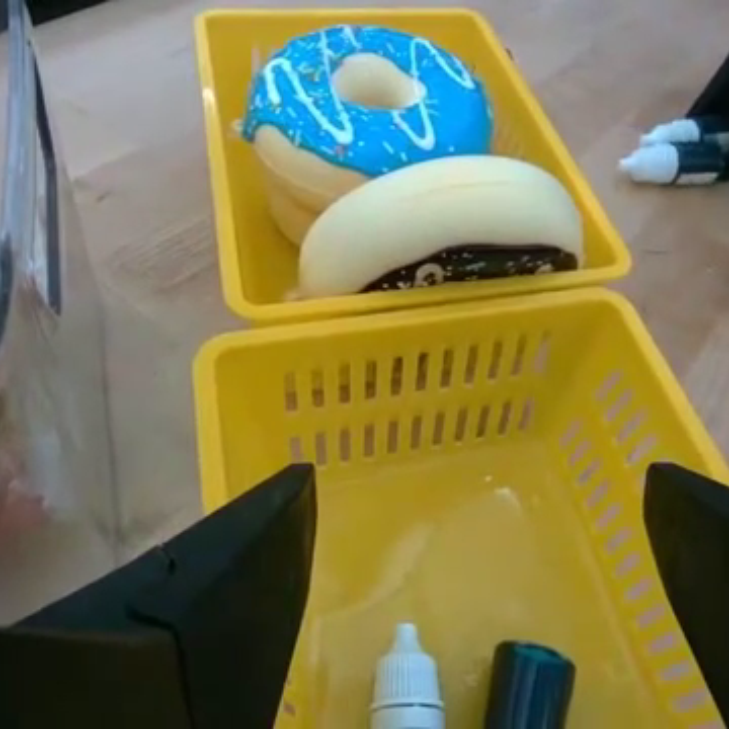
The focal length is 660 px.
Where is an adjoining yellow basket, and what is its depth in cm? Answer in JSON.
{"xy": [239, 33], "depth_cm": 24.1}
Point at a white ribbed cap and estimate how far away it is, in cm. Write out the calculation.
Location: (406, 685)
Edge pixels: (377, 668), (433, 665)
Apparent size = √((433 − 377)² + (668 − 665)²) = 56 px
Physical size ≈ 1.3 cm
Depth = focal length × physical size ÷ apparent size = 660 × 1.3 ÷ 56 = 15.3 cm
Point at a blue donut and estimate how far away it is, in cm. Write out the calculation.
Location: (369, 140)
Edge pixels: (261, 69), (491, 134)
Apparent size = √((491 − 261)² + (134 − 69)²) = 239 px
Physical size ≈ 7.8 cm
Depth = focal length × physical size ÷ apparent size = 660 × 7.8 ÷ 239 = 21.5 cm
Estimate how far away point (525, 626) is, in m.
0.177
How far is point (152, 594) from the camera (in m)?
0.064
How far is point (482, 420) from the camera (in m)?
0.198
